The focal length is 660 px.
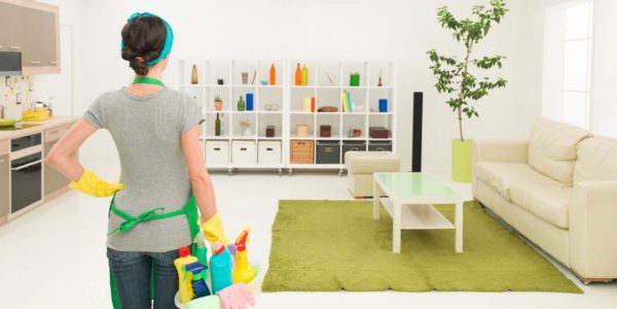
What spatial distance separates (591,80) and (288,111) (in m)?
3.79

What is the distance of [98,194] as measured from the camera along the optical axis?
7.84ft

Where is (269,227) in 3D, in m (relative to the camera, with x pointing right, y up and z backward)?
(-0.35, -0.65, -5.92)

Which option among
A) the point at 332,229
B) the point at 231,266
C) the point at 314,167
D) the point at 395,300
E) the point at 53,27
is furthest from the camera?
the point at 314,167

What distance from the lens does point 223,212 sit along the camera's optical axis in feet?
21.4

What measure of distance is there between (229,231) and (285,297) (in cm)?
172

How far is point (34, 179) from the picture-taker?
6527mm

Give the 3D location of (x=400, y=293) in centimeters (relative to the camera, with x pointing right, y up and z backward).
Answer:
(59, -89, -424)

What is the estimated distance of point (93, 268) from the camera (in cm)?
472

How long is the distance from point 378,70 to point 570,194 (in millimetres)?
5033

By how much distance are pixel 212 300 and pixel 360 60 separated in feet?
23.5

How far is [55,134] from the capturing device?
6.99 metres

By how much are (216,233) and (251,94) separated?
6826mm

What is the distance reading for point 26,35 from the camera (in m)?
6.81

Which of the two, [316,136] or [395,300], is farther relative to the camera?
[316,136]

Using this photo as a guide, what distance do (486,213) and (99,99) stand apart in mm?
5032

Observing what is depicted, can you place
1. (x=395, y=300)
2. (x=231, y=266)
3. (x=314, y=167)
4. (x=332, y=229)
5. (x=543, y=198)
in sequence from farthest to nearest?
(x=314, y=167) → (x=332, y=229) → (x=543, y=198) → (x=395, y=300) → (x=231, y=266)

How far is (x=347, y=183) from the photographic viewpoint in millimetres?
8281

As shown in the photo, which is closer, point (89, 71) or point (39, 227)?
point (39, 227)

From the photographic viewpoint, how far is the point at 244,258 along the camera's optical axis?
2.17 meters

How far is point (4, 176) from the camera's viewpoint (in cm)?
586

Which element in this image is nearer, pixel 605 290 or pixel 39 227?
pixel 605 290

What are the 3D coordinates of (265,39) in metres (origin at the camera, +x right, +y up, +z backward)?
(-0.60, 1.62, -9.27)
